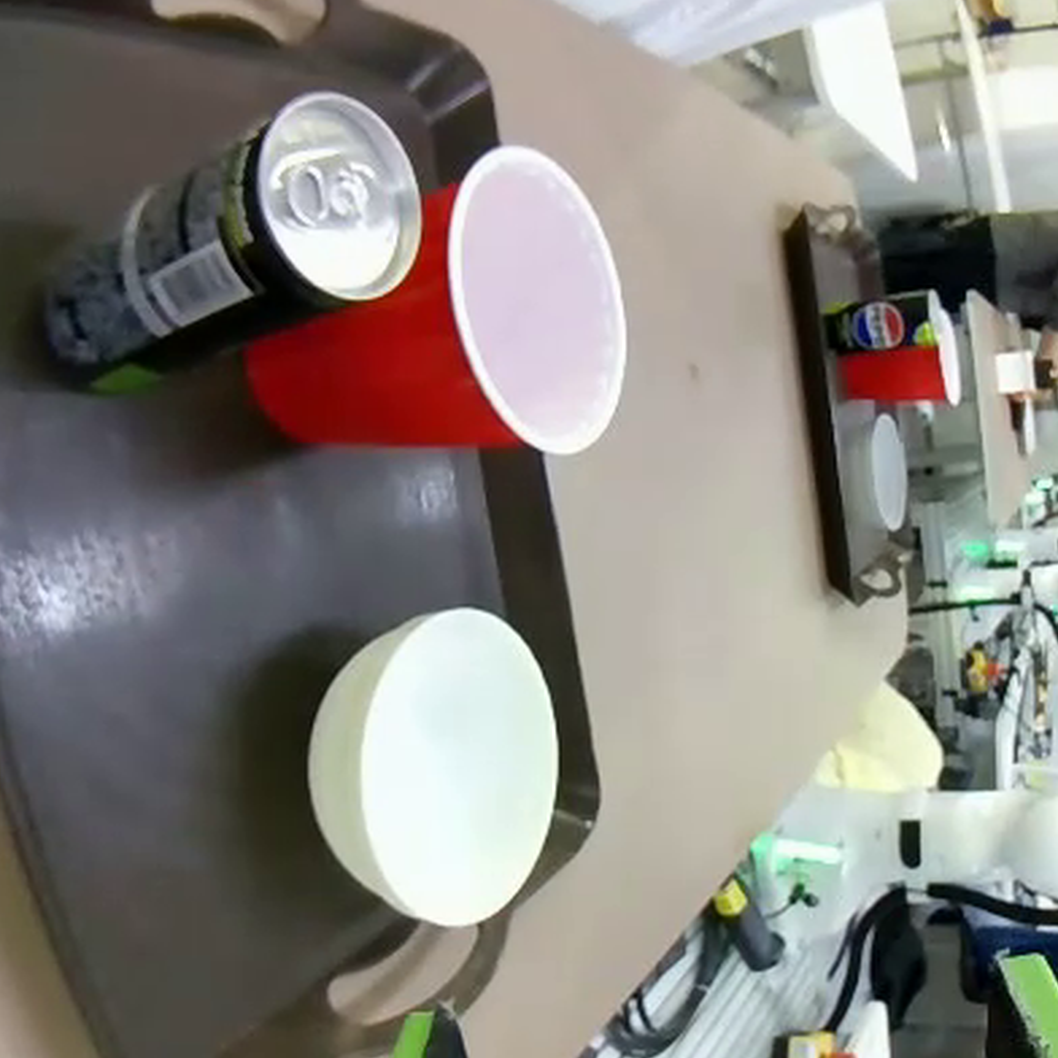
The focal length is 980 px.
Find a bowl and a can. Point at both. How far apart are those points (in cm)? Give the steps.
Bowl: at (435, 743), depth ~ 35.5 cm
Can: at (292, 225), depth ~ 20.7 cm
Difference in the image plane ~ 13.7 cm
Depth difference = 35.5 - 20.7 = 14.8 cm
Total distance = sqrt(difference in the image plane**2 + depth difference**2) = sqrt(13.7**2 + 14.8**2) = 20.2 cm
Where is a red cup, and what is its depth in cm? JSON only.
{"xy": [514, 306], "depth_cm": 31.8}
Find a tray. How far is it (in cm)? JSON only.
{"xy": [165, 573], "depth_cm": 29.8}
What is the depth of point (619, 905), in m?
0.561
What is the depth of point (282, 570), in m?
0.348
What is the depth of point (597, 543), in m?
0.565
